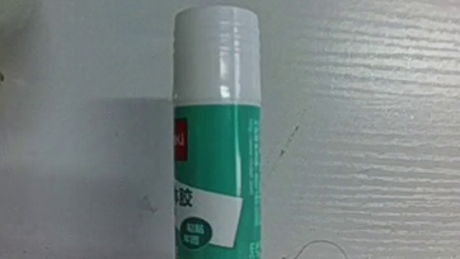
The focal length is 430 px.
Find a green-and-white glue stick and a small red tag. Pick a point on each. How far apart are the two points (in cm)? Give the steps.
Green-and-white glue stick: pixel (216, 90), depth ≈ 8.9 cm
Small red tag: pixel (182, 131), depth ≈ 9.1 cm
Gap across the image ≈ 1.1 cm
Depth gap = 9.1 - 8.9 = 0.2 cm
Total distance = √(gap across the image² + depth gap²) = √(1.1² + 0.2²) = 1.1 cm
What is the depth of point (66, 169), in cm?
16.8
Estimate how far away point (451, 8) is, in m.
0.164
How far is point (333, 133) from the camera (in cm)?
16.2
